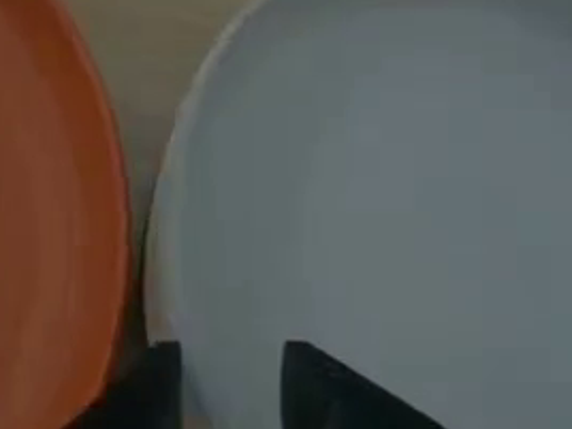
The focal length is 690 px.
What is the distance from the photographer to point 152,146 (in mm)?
190

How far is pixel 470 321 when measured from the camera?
0.190 metres

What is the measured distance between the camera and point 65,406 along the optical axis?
141 millimetres

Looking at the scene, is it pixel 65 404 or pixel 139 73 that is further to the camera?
pixel 139 73

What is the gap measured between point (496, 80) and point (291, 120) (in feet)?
0.214

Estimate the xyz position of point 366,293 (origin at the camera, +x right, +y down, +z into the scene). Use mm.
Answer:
(20, 21, 184)

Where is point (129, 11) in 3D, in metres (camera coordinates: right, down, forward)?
(-0.046, -0.058, 0.199)

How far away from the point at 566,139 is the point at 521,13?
38 mm

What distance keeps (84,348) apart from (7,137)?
0.054 meters

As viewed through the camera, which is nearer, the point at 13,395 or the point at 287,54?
the point at 13,395

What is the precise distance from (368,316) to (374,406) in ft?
0.326

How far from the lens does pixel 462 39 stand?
0.208 metres

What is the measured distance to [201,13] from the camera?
204 mm

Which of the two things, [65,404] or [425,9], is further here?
[425,9]

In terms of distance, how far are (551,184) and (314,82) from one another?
0.075 m

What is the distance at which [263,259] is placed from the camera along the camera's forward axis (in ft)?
0.564

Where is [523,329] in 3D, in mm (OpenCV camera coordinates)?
(62, 31, 194)

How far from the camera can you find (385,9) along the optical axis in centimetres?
19.7

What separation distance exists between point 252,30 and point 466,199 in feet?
0.249

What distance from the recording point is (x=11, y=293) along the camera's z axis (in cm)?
15.1

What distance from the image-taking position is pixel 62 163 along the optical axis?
15.6 centimetres
